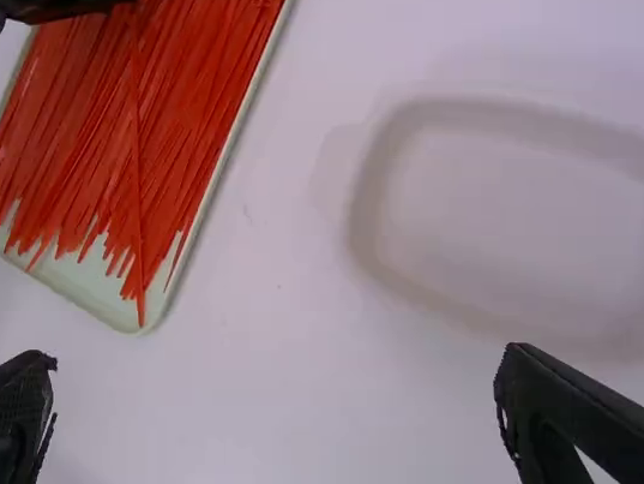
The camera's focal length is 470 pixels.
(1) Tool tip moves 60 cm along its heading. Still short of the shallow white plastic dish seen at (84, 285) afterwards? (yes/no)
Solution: No.
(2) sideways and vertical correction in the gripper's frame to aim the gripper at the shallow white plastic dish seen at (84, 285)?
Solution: 16.6 cm to the left and 17.0 cm down.
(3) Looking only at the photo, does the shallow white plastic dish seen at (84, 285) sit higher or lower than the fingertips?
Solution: Higher.
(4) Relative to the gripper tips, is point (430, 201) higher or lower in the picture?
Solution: Higher.
